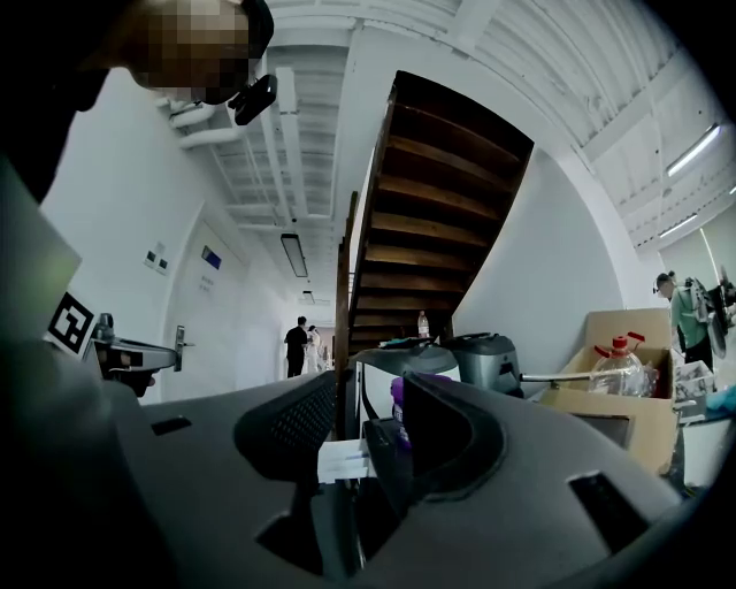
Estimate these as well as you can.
checking depth order, the tub @ (x=397, y=404) or the wooden staircase @ (x=437, y=220) nearer the camera?
tub
Is the surface at (x=366, y=152) more remote from the camera than the surface at (x=213, y=323)?
no
At what distance from the camera does the surface at (x=367, y=381) appear in centimetres? No need to be exact. Digits only.
84
What distance is there between the wooden staircase @ (x=437, y=220) and the tub @ (x=397, y=404) in centimetres? No need to be exact. Digits only.
140
The surface at (x=510, y=375) or the surface at (x=323, y=333), farther from camera?
surface at (x=323, y=333)
So how far away from us is the surface at (x=258, y=150) in this picture in centimetres? No need to be exact. Digits only.
107
